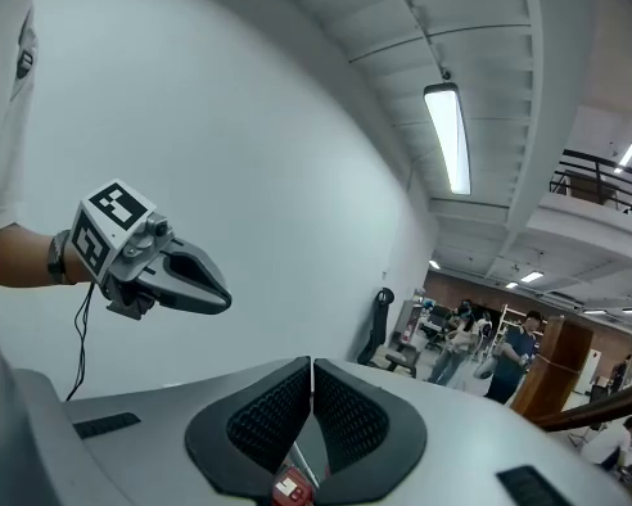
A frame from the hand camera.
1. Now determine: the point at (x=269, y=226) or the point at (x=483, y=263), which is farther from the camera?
point at (x=483, y=263)
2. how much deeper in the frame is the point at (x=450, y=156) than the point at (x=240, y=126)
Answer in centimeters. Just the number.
46.8
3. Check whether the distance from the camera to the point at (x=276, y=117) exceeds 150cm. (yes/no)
no
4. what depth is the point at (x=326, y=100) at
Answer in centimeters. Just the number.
94.6
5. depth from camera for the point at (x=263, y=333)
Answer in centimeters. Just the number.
98.6
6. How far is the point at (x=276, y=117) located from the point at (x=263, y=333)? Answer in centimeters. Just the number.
108.1
